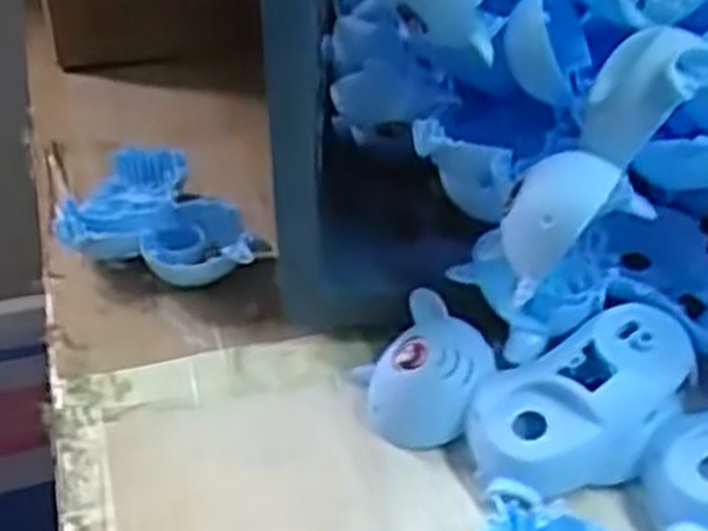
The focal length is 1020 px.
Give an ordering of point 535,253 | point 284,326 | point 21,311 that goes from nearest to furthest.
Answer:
point 535,253
point 284,326
point 21,311

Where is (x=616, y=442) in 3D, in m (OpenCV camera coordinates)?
(0.118, 0.079, 0.458)

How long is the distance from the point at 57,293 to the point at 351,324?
19.2 cm

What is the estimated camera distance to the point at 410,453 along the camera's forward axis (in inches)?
19.36

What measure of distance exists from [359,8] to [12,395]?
69.1cm

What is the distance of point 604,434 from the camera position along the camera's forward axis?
17.97 inches

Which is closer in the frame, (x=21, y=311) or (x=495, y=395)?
(x=495, y=395)

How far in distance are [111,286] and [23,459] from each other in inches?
25.12

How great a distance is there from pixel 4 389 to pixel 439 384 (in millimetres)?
756

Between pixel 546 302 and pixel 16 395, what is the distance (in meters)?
0.780

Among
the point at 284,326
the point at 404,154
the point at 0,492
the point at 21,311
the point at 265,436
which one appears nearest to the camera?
the point at 265,436

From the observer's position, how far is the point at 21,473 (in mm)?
1182

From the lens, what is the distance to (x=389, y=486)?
0.482m

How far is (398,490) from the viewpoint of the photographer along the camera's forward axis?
0.480m

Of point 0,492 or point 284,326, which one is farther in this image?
point 0,492

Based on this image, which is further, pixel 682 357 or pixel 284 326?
pixel 284 326

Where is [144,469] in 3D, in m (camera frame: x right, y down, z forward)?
(-0.102, 0.099, 0.492)

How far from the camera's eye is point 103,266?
62.5 cm

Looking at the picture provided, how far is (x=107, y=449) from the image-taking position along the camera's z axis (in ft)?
1.642

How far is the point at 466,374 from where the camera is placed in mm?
492

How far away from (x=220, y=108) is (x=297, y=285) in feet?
1.106

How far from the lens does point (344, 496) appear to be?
1.567 ft

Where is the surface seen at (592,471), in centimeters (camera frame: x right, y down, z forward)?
(10.8, 9.3, 46.1)
